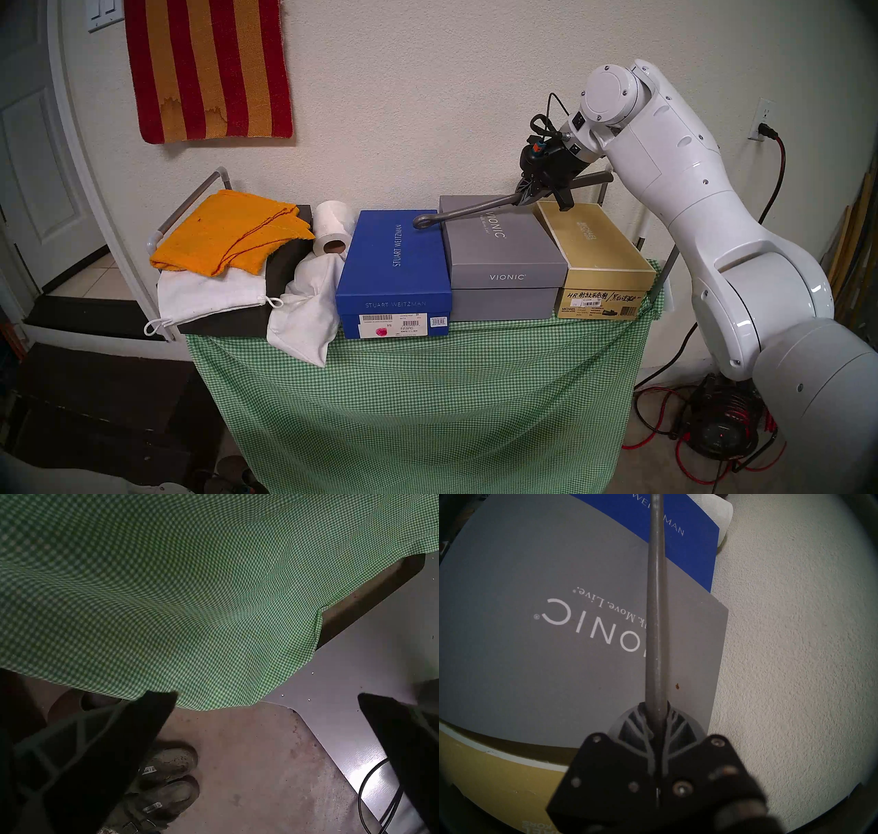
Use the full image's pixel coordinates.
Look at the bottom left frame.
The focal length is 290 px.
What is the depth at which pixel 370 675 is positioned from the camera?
1.938 ft

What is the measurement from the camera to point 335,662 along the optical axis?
0.608m

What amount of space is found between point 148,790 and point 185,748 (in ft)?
0.415

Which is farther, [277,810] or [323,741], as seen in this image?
[277,810]

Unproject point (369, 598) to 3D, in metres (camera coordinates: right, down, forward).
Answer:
(0.379, -0.161, 0.662)

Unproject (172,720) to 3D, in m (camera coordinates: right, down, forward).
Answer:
(-0.120, 0.144, 0.749)

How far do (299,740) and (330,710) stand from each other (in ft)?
0.433

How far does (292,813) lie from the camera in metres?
0.673

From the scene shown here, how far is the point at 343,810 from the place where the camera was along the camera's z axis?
651 millimetres

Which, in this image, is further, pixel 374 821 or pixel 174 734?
pixel 174 734

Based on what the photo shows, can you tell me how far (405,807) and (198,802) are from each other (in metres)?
0.471

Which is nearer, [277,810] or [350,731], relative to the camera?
[350,731]

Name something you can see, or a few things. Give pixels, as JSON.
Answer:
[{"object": "cloth", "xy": [180, 496]}]

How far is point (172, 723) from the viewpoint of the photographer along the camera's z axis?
0.748 meters

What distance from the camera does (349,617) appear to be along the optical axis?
2.189 ft

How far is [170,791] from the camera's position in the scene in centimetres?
69.5

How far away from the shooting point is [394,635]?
0.590 metres

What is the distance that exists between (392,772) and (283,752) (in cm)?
25.0
